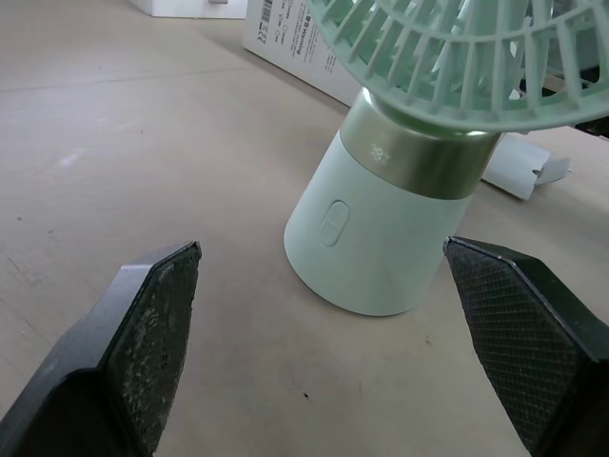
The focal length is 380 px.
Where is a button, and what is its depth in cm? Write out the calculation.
Location: (333, 226)
Opposite edges: (323, 244), (344, 203)
Size in the image = √((344 - 323)² + (244 - 203)²) = 46 px
Physical size ≈ 2.1 cm
Depth = focal length × physical size / size in the image = 380 × 2.1 / 46 = 17.3 cm
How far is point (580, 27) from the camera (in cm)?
8.2
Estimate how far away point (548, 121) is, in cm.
9.0
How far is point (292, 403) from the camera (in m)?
0.13
